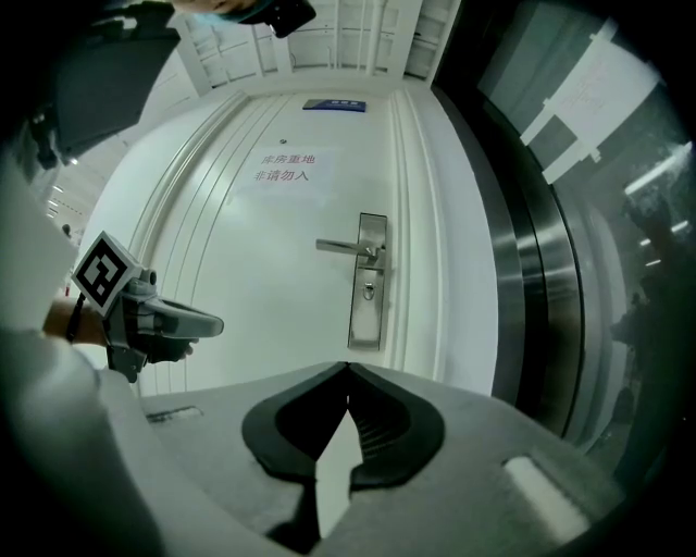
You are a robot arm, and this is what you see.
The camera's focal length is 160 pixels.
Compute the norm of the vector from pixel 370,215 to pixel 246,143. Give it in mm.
~602 mm
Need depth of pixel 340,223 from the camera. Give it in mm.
~408 mm
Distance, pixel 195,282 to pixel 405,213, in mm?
~596 mm
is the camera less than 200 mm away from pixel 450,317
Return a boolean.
False
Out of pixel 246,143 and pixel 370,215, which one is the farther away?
Pixel 246,143
